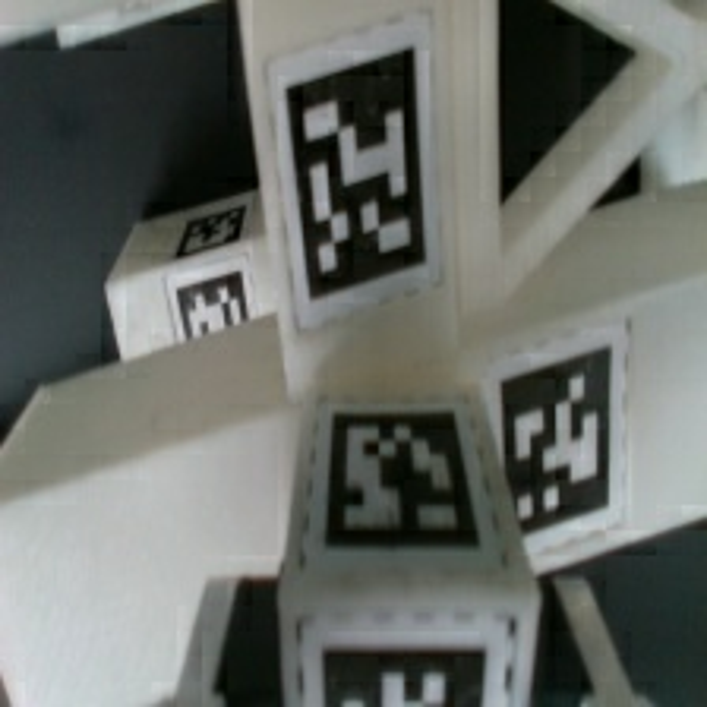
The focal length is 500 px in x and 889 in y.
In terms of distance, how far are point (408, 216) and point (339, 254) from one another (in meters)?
0.013

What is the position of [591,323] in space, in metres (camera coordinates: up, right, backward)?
(0.003, 0.043, -0.093)

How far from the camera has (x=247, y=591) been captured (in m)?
0.073

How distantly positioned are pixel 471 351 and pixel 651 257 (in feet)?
0.129

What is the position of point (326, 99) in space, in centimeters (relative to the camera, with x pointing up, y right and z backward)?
(2.3, -0.5, -8.1)

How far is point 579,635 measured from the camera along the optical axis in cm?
7.1

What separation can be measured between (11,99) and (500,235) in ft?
0.531

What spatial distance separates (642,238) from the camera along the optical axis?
106mm

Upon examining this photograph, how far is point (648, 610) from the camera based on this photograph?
0.232 m

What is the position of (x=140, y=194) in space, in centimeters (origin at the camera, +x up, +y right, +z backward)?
(3.1, -7.7, -17.7)

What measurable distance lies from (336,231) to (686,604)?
0.753 ft

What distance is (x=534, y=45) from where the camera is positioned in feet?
0.571

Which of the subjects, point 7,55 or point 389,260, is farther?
point 7,55

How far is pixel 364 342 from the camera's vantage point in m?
0.091

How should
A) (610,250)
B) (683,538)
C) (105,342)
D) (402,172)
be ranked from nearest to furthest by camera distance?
(402,172)
(610,250)
(105,342)
(683,538)

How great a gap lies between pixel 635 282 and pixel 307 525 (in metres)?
0.069

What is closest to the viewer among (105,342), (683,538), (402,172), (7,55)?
(402,172)

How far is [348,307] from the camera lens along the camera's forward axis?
3.51 inches

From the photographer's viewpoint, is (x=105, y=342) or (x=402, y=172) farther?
(x=105, y=342)

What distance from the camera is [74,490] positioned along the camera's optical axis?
0.091 m

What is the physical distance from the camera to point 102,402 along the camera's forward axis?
0.109 metres

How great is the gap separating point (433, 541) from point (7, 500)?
0.258ft

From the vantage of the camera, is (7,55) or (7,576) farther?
(7,55)
